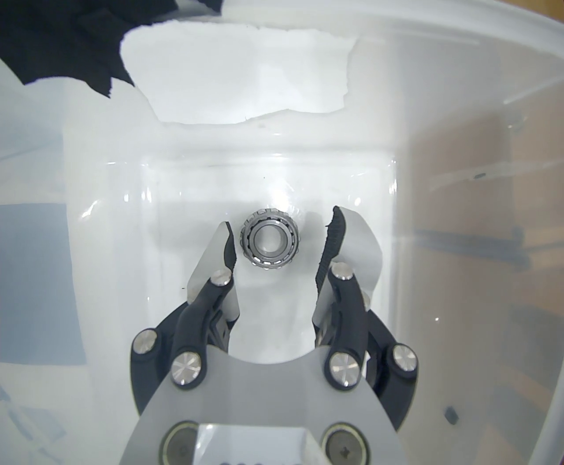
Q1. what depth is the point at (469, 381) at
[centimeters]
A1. Somewhere near 9.2cm.

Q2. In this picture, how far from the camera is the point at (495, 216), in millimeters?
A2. 83mm from the camera.

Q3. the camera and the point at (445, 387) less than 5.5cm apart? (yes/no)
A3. No.

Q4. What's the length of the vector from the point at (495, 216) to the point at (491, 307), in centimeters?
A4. Roughly 4.0cm in a straight line.

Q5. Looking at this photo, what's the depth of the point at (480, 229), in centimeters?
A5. About 8.9cm.

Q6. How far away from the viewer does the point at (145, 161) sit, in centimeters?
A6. Its depth is about 13.2cm.

